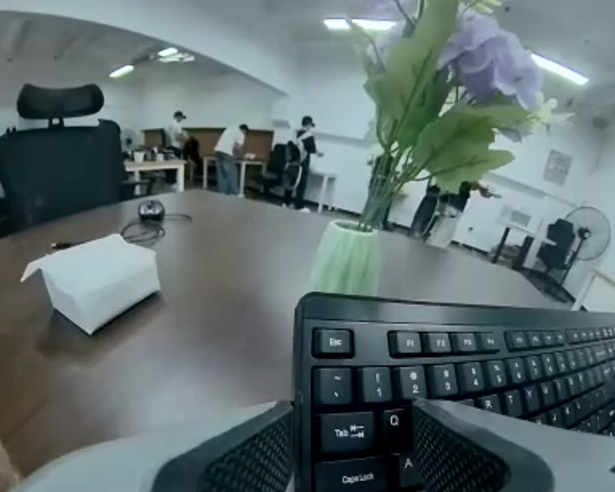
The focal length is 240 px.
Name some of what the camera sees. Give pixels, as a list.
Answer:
- keyboard (468,369)

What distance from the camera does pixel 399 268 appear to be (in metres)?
0.45

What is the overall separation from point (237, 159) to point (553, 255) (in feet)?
19.21

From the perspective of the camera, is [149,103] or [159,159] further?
[149,103]

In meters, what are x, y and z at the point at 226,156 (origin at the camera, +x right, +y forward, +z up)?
(-1.497, 4.418, 1.658)

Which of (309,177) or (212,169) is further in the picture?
(212,169)

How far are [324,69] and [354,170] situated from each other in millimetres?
1980

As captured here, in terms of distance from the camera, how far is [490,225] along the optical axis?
352.9 centimetres

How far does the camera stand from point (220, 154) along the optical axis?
4.42 meters

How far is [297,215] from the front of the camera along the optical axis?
0.72 m

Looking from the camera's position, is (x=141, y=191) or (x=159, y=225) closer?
(x=159, y=225)

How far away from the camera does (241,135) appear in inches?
177.92

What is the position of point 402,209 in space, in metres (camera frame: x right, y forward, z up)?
(1.703, 4.197, 0.704)

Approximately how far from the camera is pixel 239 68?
3.29 metres

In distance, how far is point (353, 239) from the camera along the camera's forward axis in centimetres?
15.7

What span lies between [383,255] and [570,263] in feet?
14.57

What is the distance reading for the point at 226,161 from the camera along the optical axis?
4438 mm

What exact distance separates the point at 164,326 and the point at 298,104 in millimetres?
5080
